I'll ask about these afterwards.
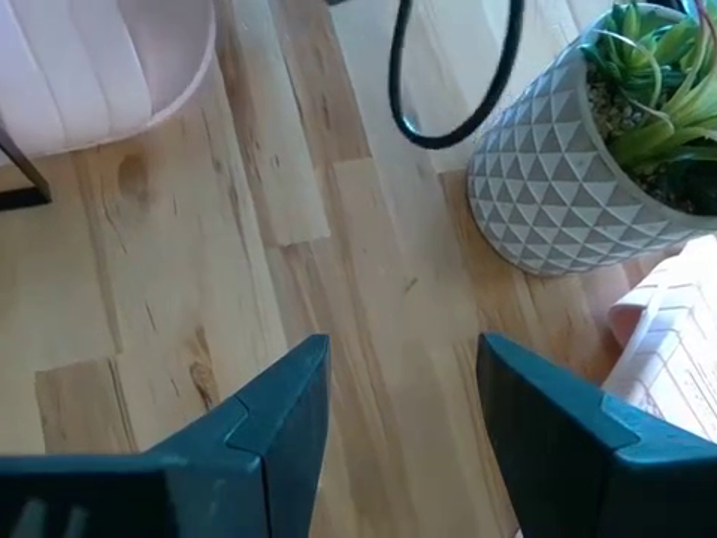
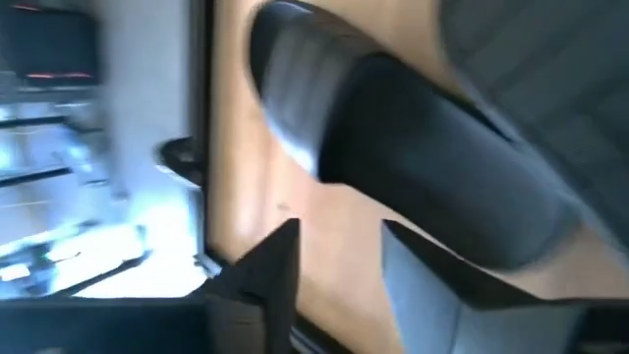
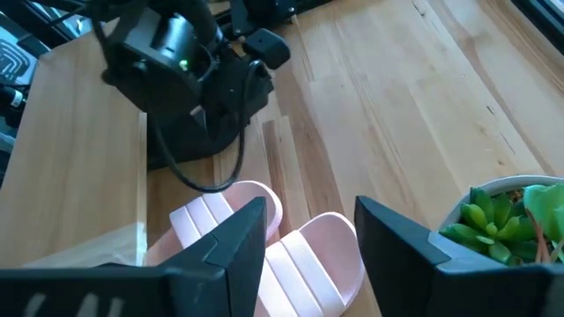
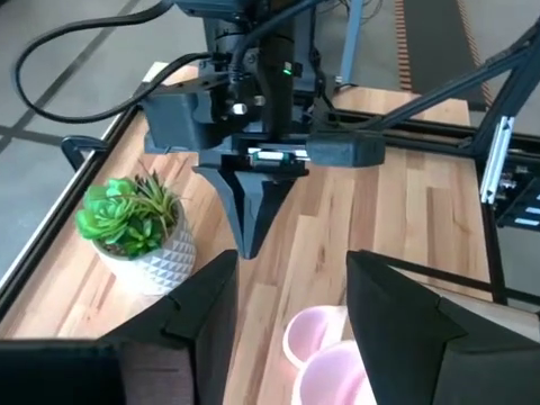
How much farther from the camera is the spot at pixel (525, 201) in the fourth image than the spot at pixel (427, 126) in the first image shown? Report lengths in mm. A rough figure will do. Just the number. 405
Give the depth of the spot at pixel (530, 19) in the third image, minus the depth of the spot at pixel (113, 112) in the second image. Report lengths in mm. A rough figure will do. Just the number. -2358
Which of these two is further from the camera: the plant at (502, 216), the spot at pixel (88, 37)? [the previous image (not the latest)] spot at pixel (88, 37)
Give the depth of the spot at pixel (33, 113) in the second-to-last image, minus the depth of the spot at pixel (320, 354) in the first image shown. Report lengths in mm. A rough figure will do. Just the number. 319
